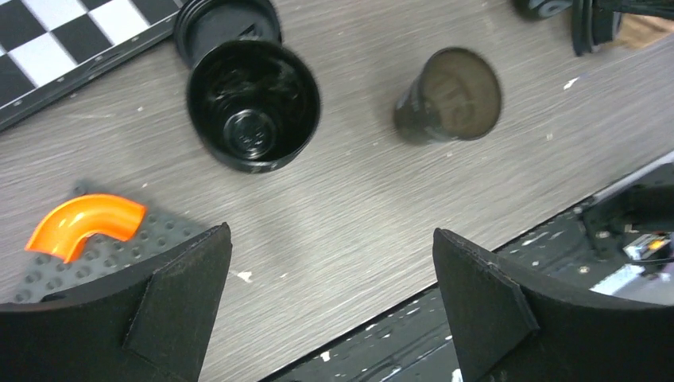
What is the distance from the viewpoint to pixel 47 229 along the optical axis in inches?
10.77

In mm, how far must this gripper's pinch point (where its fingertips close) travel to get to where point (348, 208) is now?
225

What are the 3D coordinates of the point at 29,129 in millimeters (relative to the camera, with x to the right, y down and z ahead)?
(-272, -56, 300)

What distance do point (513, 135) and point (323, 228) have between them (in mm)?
276

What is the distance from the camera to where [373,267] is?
1.231 ft

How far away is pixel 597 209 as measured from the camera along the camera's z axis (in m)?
0.457

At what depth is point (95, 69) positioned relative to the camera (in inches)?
11.76

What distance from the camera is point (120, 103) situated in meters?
0.321

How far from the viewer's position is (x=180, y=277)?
101 millimetres

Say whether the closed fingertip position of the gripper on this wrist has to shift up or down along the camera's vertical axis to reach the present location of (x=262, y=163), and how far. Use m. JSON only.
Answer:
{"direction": "up", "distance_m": 0.037}

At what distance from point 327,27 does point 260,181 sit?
189 mm

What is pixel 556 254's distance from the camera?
0.443m

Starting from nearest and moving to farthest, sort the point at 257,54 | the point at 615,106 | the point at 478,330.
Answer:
the point at 478,330, the point at 257,54, the point at 615,106

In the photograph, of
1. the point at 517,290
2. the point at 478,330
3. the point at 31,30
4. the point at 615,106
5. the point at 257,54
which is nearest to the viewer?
the point at 517,290

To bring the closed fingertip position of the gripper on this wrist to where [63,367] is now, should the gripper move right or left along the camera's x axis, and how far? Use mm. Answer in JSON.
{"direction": "left", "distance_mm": 46}

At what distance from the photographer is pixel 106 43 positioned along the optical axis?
0.994 ft

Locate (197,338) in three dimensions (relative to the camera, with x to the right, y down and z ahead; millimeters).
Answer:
(-46, 48, 114)

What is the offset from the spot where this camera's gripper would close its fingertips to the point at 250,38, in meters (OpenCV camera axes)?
(-0.055, -0.121, 0.079)

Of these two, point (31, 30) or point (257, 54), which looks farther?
point (31, 30)

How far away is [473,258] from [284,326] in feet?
0.923

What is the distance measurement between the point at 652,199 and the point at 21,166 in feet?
2.293

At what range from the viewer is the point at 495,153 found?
43.2 centimetres

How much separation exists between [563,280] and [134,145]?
0.520 metres

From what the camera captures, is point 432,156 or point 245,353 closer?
point 245,353

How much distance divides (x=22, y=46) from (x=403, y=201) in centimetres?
38.0

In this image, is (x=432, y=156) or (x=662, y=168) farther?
(x=662, y=168)

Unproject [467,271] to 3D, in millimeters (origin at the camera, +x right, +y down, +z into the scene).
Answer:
(42, 25, 110)
